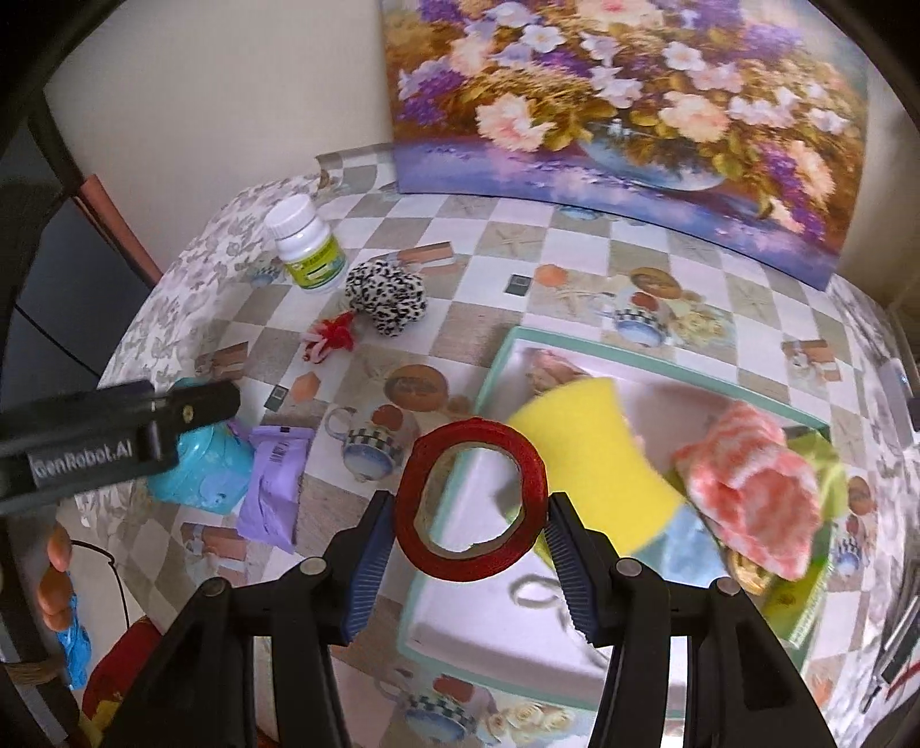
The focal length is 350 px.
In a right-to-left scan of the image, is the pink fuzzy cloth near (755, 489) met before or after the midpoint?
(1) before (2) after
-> (1)
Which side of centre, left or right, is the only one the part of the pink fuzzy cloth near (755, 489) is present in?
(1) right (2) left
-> (1)
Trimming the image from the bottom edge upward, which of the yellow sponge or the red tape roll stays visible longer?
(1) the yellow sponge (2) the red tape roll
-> (1)
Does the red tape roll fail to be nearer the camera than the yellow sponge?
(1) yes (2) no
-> (2)
